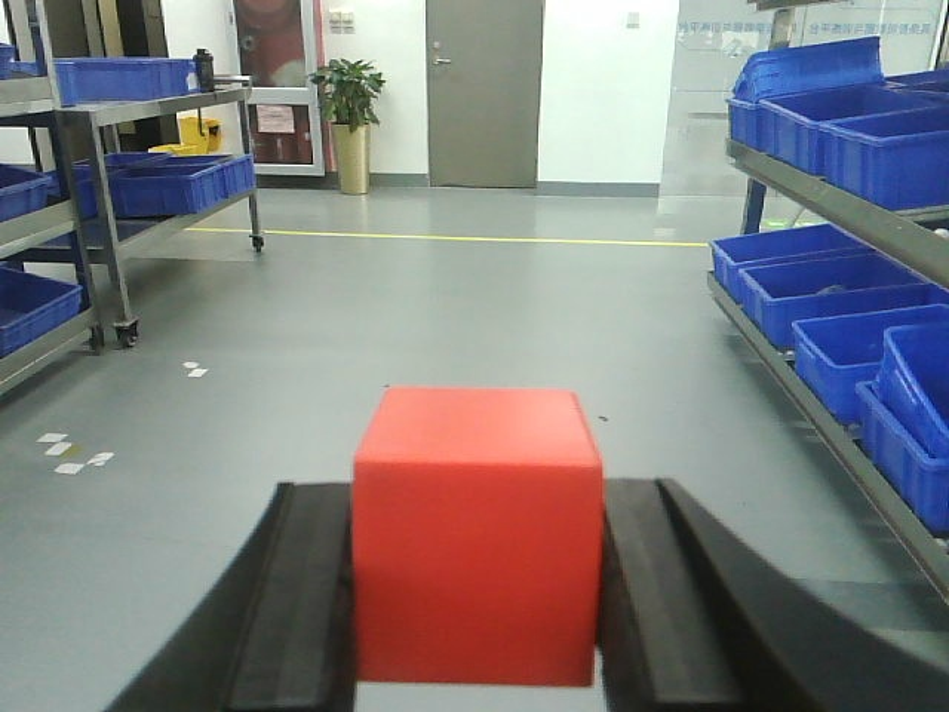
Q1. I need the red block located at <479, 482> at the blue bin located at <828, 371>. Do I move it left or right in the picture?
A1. Right.

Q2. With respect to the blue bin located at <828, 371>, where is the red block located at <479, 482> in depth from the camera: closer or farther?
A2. Closer.

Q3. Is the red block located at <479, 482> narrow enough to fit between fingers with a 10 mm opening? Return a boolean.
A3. False

